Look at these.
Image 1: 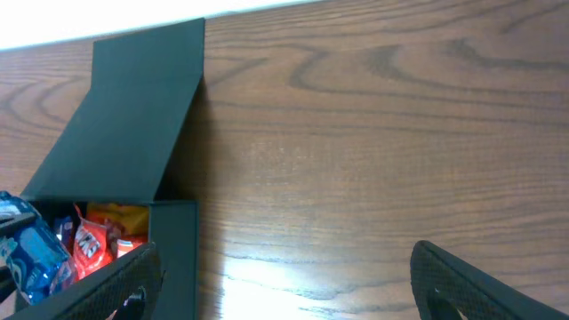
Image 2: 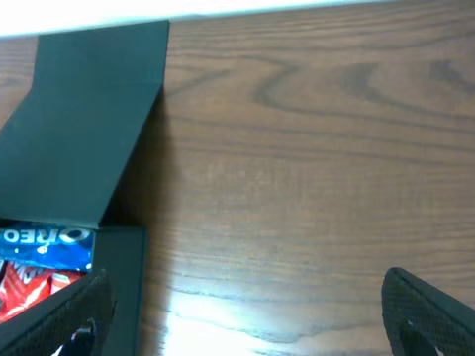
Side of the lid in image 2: left.
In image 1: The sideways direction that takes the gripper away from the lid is right.
